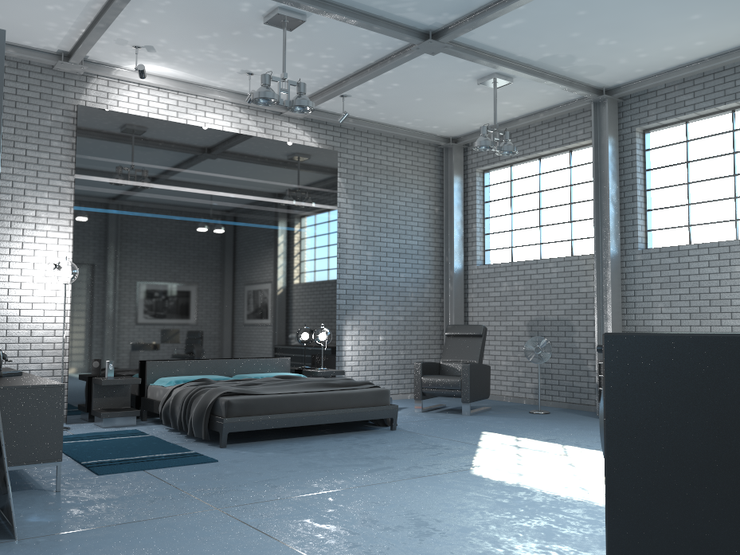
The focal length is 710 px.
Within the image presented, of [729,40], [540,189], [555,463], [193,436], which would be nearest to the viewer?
[555,463]

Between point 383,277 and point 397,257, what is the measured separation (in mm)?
395

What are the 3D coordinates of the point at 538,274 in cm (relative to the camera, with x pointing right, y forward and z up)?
(234, 973, 4)

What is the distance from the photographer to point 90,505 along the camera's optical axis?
4.19 metres

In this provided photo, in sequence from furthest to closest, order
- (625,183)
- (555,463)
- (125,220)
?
1. (625,183)
2. (125,220)
3. (555,463)

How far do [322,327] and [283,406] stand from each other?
274 centimetres

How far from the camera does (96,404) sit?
25.1ft

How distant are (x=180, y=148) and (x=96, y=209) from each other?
1249 mm

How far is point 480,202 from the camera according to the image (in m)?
10.9

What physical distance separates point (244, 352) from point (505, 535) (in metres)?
5.76

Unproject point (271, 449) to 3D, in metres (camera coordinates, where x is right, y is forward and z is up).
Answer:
(-0.85, 6.10, -1.48)

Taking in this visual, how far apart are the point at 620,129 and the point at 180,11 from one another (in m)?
5.36

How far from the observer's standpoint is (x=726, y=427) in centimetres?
54

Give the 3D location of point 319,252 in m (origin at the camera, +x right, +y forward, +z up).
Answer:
(-0.68, 9.56, 0.33)

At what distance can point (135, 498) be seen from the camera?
436 centimetres

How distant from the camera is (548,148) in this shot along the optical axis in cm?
969

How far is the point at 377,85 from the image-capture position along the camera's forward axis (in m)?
8.63

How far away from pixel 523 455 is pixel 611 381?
552cm

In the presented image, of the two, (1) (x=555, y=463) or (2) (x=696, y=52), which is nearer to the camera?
(1) (x=555, y=463)

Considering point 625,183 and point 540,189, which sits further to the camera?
point 540,189

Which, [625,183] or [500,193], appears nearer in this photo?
[625,183]

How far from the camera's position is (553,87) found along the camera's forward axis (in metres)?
8.64

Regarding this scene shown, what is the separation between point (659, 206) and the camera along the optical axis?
8.49 metres
